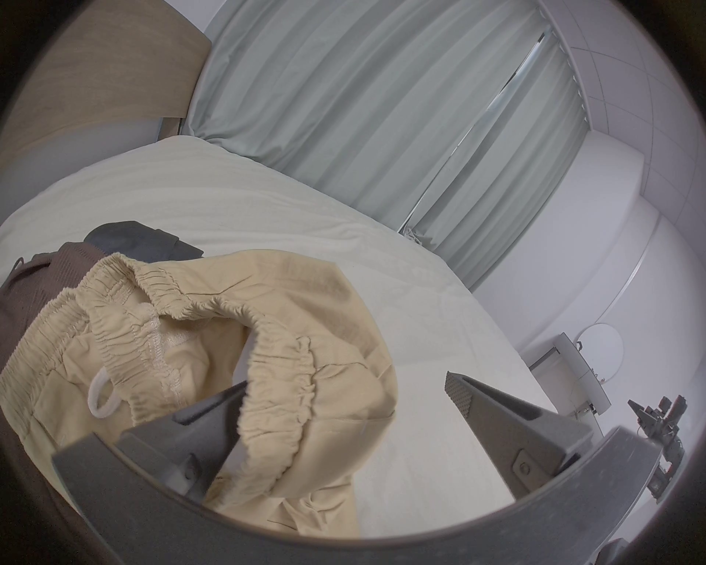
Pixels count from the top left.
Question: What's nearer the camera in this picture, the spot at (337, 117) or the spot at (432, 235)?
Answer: spot at (337, 117)

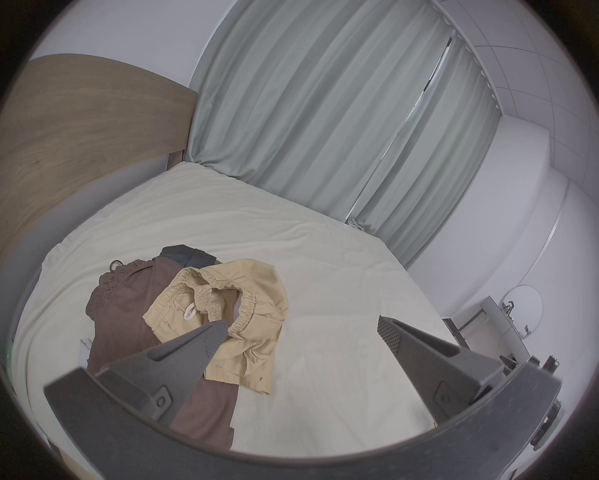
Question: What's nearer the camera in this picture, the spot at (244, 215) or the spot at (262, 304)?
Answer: spot at (262, 304)

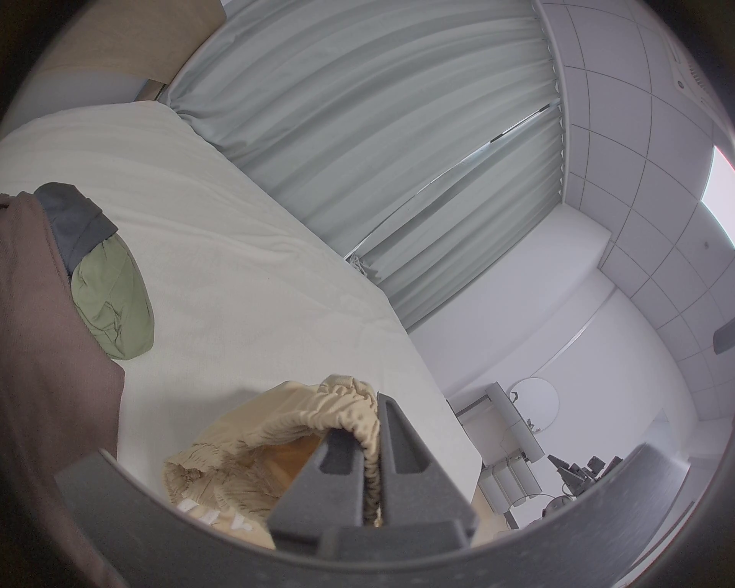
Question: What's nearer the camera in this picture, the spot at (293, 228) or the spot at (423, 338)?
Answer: spot at (293, 228)

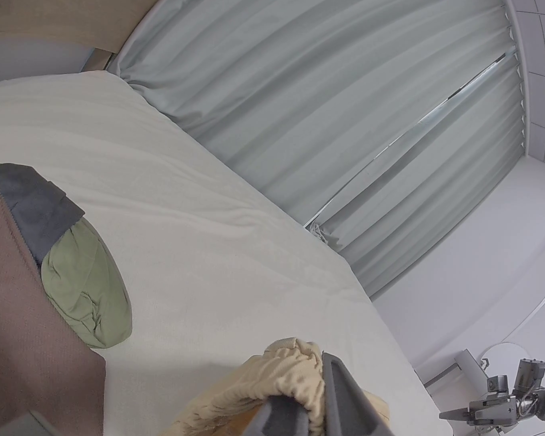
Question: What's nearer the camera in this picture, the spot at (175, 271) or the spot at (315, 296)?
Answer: spot at (175, 271)

